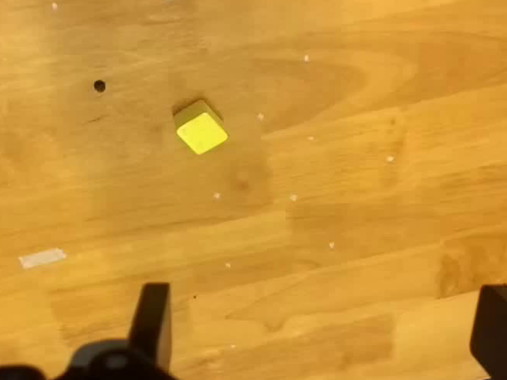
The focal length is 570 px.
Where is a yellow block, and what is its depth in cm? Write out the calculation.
Location: (201, 132)
Edge pixels: (187, 107), (212, 148)
Size in pixels = √((212 - 187)² + (148 - 107)²) = 48 px
Physical size ≈ 3.7 cm
Distance from the camera = focal length · physical size / size in pixels = 570 · 3.7 / 48 = 43.9 cm
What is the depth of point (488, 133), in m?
0.501
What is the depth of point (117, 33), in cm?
41.7
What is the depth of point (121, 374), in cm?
10.9
